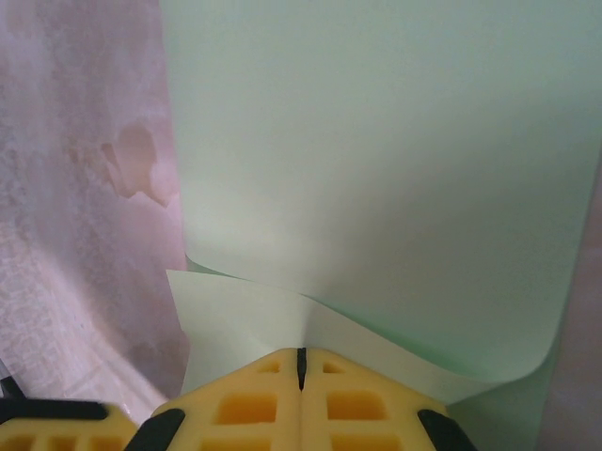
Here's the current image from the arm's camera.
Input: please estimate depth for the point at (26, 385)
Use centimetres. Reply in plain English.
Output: The depth of the point at (26, 385) is 37.2 centimetres.
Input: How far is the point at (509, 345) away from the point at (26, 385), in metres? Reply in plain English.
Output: The estimated distance from the point at (26, 385) to the point at (509, 345) is 0.462 metres.
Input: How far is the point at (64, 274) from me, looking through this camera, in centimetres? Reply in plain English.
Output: The point at (64, 274) is at a depth of 21.2 centimetres.
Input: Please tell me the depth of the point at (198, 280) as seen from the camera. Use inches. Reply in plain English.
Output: Relative to the camera, the point at (198, 280) sits at a depth of 4.6 inches.
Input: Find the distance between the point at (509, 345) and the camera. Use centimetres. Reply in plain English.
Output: The distance from the camera to the point at (509, 345) is 6.2 centimetres.
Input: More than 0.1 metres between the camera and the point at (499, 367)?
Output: No
